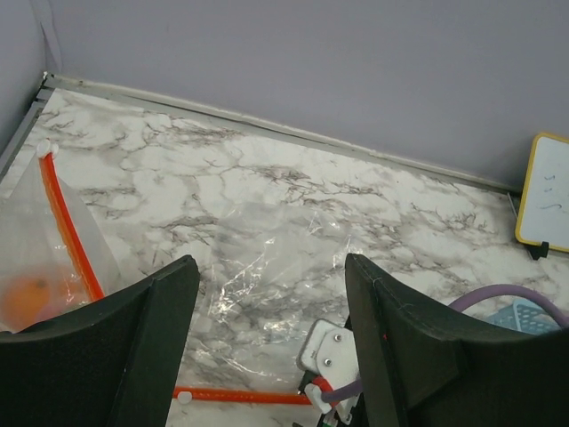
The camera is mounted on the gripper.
From the food at (31, 298) to the zip-top bag at (293, 235) it is 348 mm.
From the spot at pixel (125, 285) to the spot at pixel (280, 22) it is 420 mm.
From the spot at pixel (55, 116) to the spot at pixel (172, 37) it is 216 mm.
From the spot at pixel (77, 66) to the spot at pixel (396, 132) it is 573 mm.
